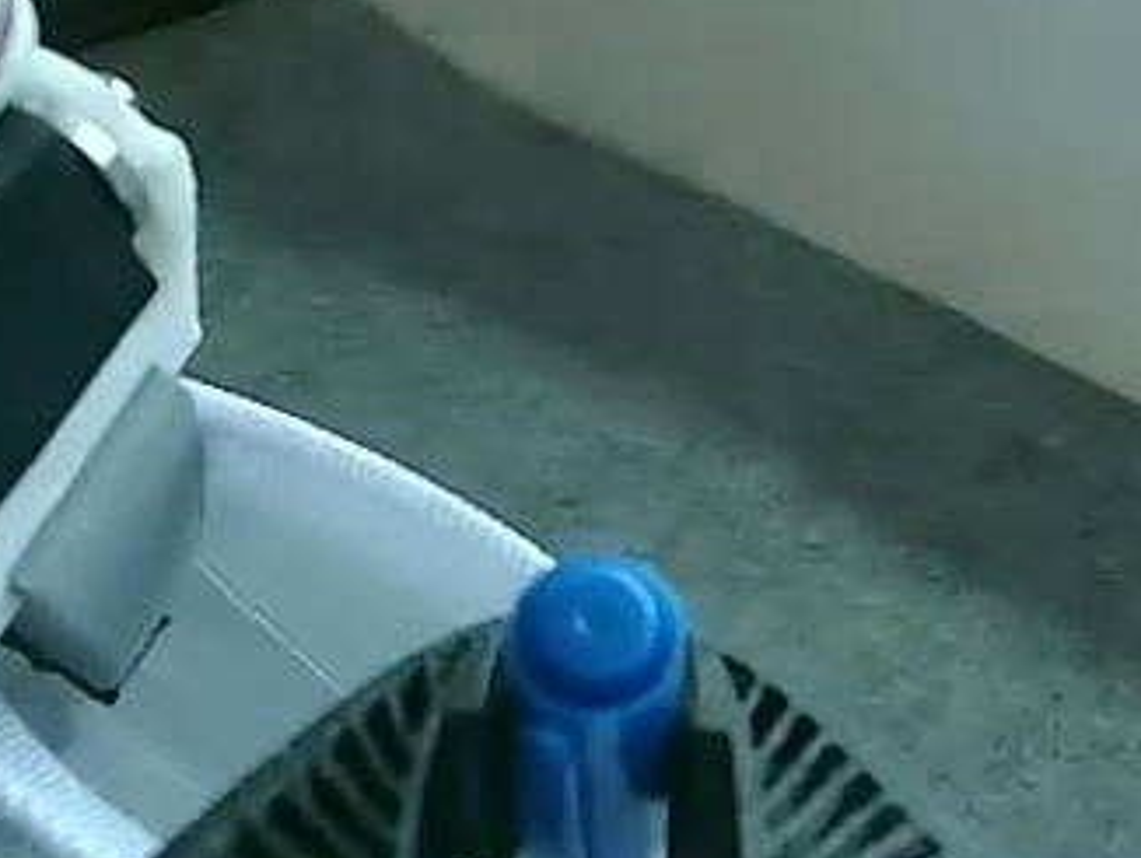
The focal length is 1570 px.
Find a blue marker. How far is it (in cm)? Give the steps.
Position in the image: (596, 632)
Endpoints: (519, 738), (673, 738)
Size in pixels = 673 - 519 = 154 px
Real size ≈ 1.2 cm
Depth = focal length · real size / size in pixels = 1570 · 1.2 / 154 = 12.2 cm
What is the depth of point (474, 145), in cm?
60.9
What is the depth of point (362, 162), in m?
0.59
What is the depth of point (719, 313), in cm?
52.6
